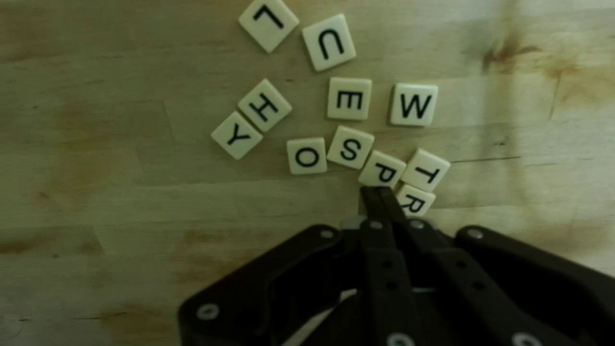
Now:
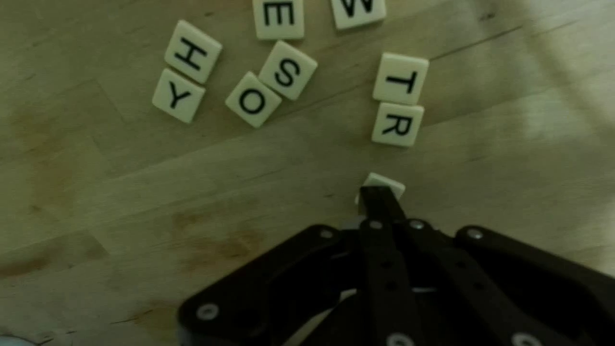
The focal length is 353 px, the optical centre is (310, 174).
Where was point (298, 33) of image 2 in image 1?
[362, 117]
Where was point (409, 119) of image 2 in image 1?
[422, 202]
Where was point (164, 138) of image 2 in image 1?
[206, 164]
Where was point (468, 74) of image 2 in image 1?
[474, 179]
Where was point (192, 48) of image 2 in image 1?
[267, 103]
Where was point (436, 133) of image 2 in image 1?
[437, 215]
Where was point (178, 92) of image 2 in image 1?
[239, 133]
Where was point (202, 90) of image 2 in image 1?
[261, 137]
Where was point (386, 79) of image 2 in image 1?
[415, 168]
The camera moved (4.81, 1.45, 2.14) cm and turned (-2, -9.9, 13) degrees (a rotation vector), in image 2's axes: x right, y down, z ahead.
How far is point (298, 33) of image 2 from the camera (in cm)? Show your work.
In image 1: (362, 117)
Lens distortion: small
With the camera's turn undone = (362, 117) rotated by (2, 9.9, -13) degrees = (410, 84)
Disparity in x = 410 − 298 = 112 px
Pixels from centre = 410 − 310 = 100 px
Depth = (focal length × move right − pixels from centre × move ahead) / disparity = (353 × 4.81 − 100 × 2.14) / 112 = (1697.93 − 214) / 112 = 1483.93 / 112 = 13.2 cm
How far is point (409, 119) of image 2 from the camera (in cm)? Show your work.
In image 1: (422, 202)
Lens distortion: small
With the camera's turn undone = (422, 202) rotated by (2, 9.9, -13) degrees = (496, 156)
Disparity in x = 496 − 409 = 87 px
Pixels from centre = 496 − 310 = 186 px
Depth = (focal length × move right − pixels from centre × move ahead) / disparity = (353 × 4.81 − 186 × 2.14) / 87 = (1697.93 − 398.04) / 87 = 1299.89 / 87 = 14.9 cm
